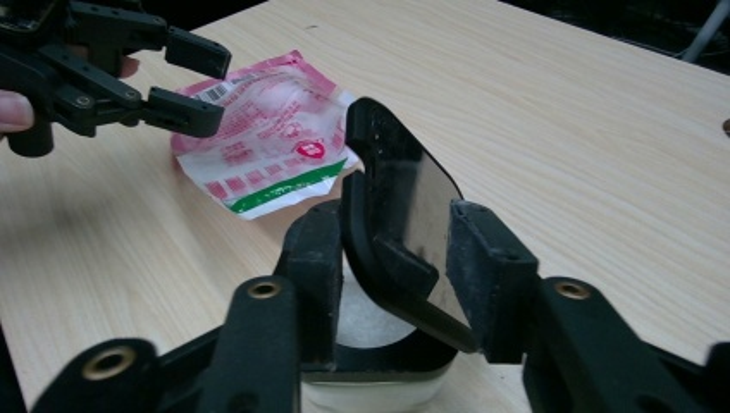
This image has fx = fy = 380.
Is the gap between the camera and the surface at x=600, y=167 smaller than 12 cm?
No.
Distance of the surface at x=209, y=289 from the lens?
Approximately 24 cm.
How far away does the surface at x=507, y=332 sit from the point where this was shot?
Approximately 8 cm.
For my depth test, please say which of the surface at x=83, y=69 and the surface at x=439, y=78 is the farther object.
The surface at x=439, y=78.
